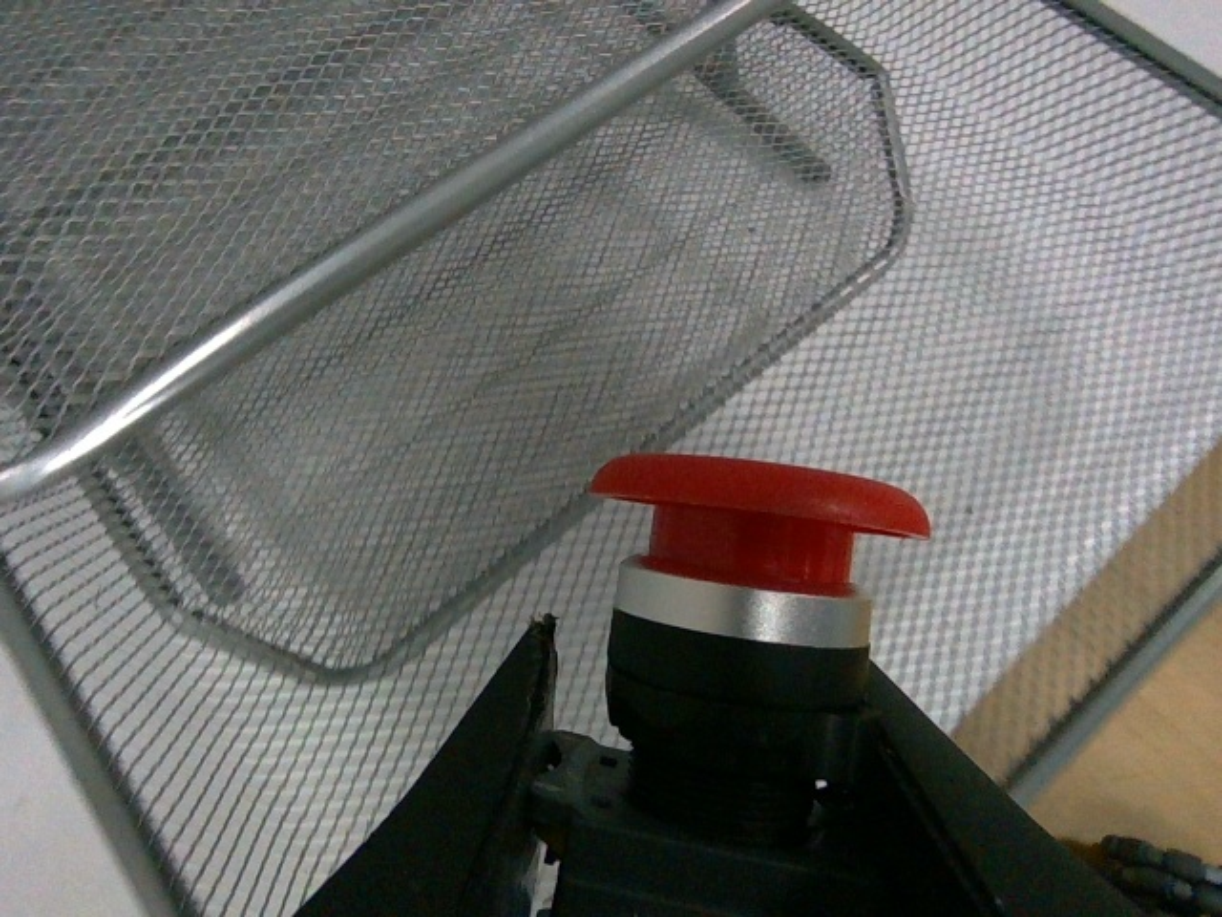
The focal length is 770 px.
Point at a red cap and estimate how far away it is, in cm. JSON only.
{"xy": [736, 520], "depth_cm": 8.0}
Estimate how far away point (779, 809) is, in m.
0.074
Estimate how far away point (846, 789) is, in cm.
8.3
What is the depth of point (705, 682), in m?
0.076
